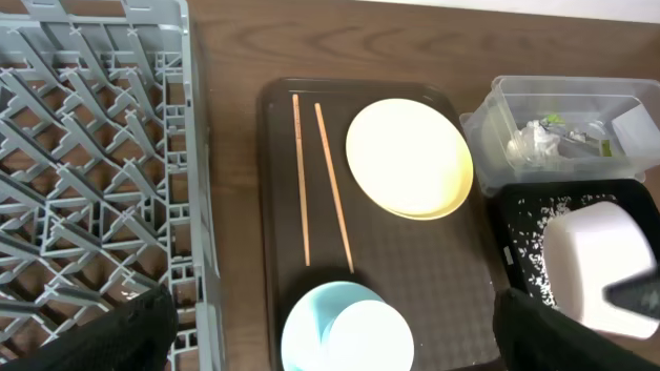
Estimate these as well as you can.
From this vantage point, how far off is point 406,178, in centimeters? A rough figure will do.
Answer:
47 cm from the camera.
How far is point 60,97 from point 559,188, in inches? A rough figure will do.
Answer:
About 27 in, straight-line.
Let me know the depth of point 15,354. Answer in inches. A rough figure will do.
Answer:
Roughly 12 in from the viewpoint.
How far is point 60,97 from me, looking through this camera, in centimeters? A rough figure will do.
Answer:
41 cm.
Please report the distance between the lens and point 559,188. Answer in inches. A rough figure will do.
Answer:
19 in, roughly.
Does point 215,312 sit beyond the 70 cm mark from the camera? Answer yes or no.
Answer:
No
